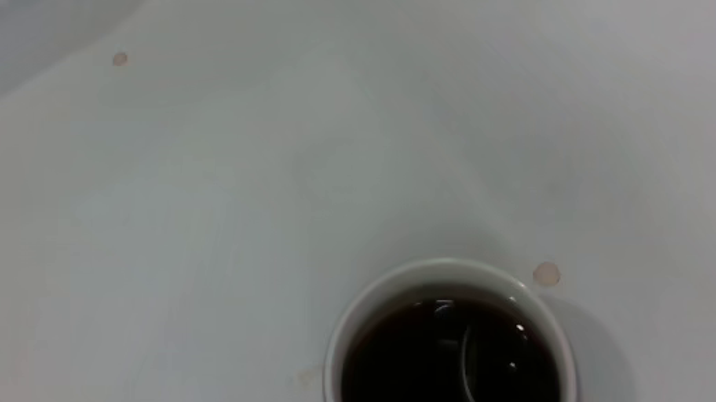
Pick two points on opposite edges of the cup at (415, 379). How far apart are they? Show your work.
Actual size ≈ 8.2 cm
Endpoints: (324, 369), (576, 399)
Size in pixels = √((576 - 324)² + (399 - 369)²) = 254 px
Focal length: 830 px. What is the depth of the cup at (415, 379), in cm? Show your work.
Distance = focal length × actual size / size in pixels = 830 × 8.2 / 254 = 26.8 cm
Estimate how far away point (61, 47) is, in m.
0.459
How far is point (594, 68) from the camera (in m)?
0.409
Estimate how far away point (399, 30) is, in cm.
43.4
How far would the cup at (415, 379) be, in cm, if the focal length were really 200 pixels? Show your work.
Distance = focal length × actual size / size in pixels = 200 × 8.2 / 254 = 6.5 cm
